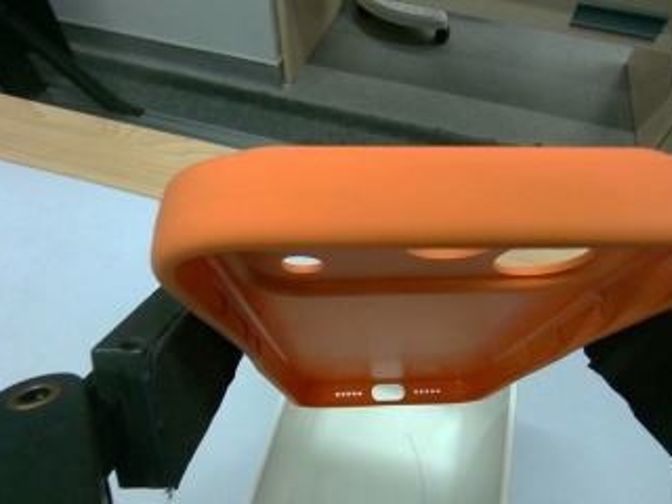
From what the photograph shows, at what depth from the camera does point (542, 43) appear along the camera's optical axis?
1.647 meters

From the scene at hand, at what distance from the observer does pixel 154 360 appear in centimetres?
6.8

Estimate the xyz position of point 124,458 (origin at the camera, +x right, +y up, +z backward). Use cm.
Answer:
(-3.2, -3.2, -7.2)

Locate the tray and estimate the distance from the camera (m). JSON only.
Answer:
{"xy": [391, 463], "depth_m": 0.257}

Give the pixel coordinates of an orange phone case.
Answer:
(454, 274)

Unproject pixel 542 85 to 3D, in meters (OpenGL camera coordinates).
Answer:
(0.708, 0.571, -1.499)

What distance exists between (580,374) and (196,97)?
144.5cm

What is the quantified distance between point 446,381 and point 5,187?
1.299ft

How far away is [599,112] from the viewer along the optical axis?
4.645 feet

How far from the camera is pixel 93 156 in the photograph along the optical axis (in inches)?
17.41

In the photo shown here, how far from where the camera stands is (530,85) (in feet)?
4.918

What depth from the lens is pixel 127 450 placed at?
71 mm

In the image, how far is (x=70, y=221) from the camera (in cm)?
37.0

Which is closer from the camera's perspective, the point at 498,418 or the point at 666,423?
the point at 666,423

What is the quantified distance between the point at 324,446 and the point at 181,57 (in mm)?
1561

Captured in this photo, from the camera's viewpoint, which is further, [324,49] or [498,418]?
[324,49]

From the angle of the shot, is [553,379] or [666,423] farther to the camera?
[553,379]

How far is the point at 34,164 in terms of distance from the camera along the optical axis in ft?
1.427

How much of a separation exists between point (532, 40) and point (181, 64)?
4.156 feet
